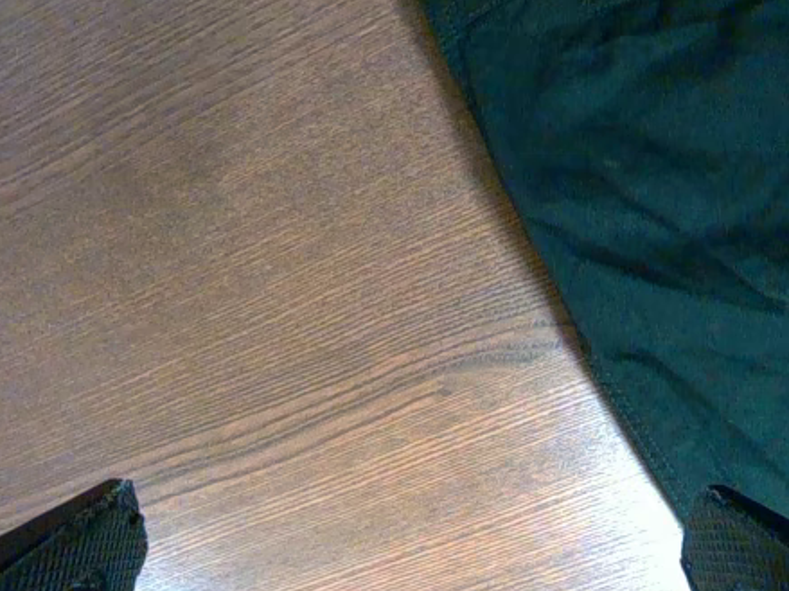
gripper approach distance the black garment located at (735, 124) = 0.183 m
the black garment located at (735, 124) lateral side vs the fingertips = right
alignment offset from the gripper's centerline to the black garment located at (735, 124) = right 0.135 m; up 0.037 m
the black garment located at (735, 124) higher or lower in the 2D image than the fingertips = higher
